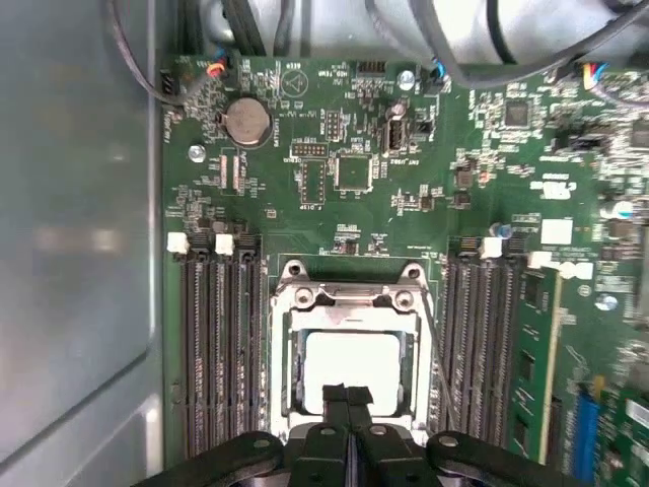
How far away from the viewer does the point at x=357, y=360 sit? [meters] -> 0.187 meters
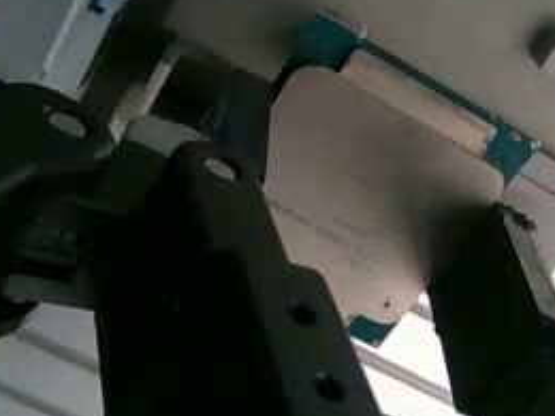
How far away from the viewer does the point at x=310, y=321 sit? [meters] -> 0.086 meters
